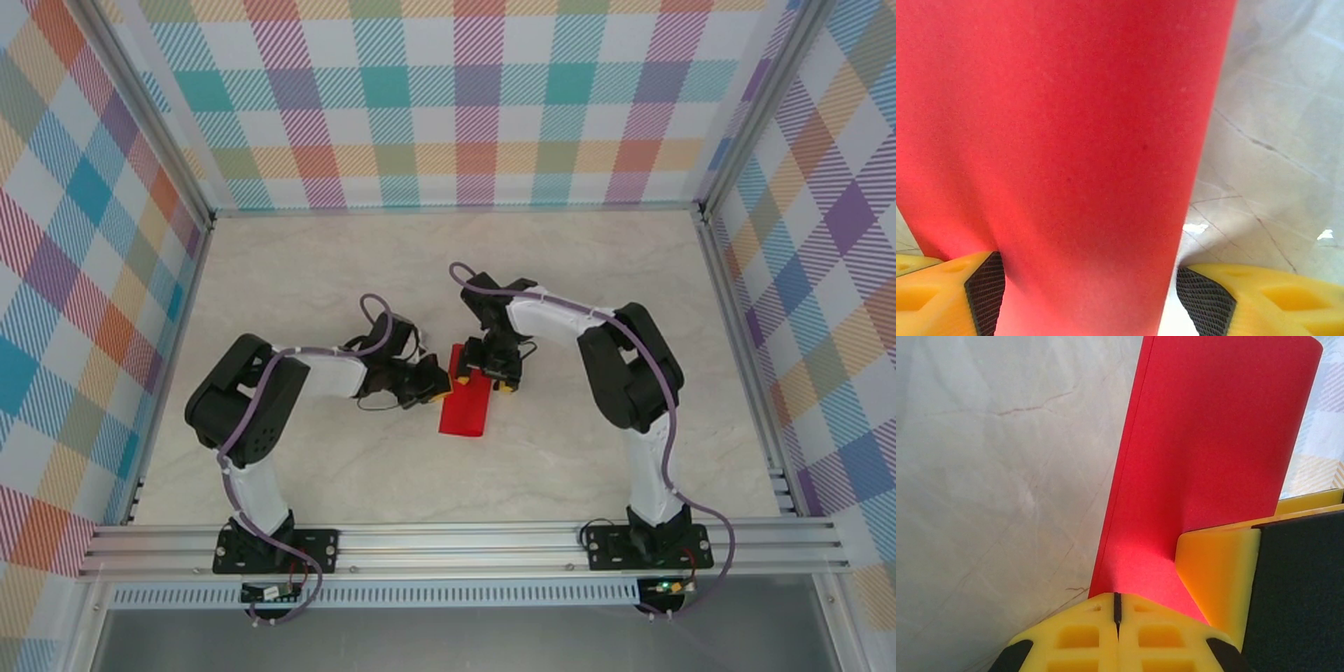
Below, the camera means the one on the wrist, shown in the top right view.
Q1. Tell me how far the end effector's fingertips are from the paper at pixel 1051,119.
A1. 5.3 centimetres

